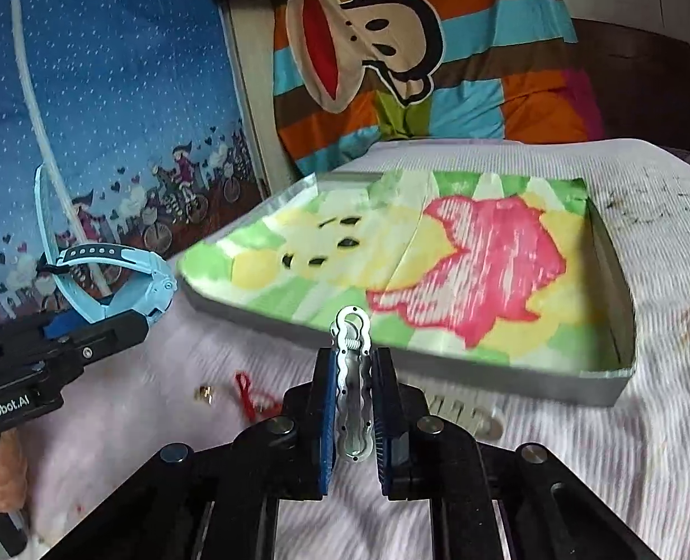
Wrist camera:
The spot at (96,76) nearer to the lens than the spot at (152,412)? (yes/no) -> no
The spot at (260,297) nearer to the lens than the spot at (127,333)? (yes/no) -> no
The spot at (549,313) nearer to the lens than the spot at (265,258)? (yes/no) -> yes
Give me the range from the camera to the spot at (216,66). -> approximately 978 millimeters
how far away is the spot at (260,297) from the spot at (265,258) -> approximately 58 millimeters
